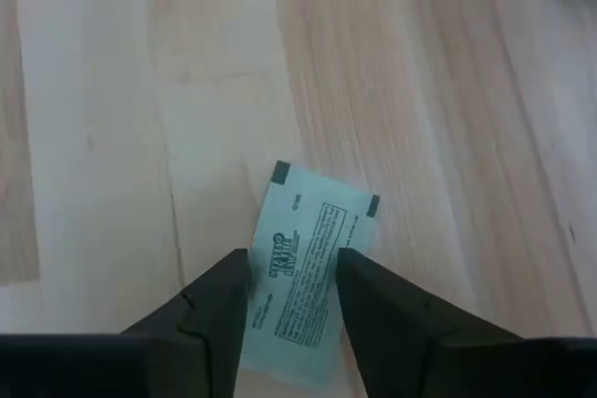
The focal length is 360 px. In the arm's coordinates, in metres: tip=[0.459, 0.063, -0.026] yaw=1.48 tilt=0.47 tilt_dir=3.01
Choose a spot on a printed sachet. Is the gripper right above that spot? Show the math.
Printed sachet: at (304, 271)
Spot straight below the gripper: (294, 263)
Error right in the picture ≈ 0.001 m
Error up in the picture ≈ -0.001 m
Picture right, in the arm's axes = (cos(yaw), sin(yaw)) = (cos(1.48), sin(1.48)) = (0.091, 0.996)
Picture up, in the arm's axes = (-sin(yaw), cos(yaw)) = (-0.996, 0.091)
Move = error right * picture right + error up * picture up = 0.001 * (0.091, 0.996) + (-0.001) * (-0.996, 0.091) = (0.001, 0.001) m
New position = tip + move = (0.459, 0.063) + (0.001, 0.001) = (0.460, 0.064) m
Length of the move = sqrt(0.001^2 + 0.001^2) = 0.001 m
Lined up (within 0.02 m)? 0.001 < 0.02, so yes
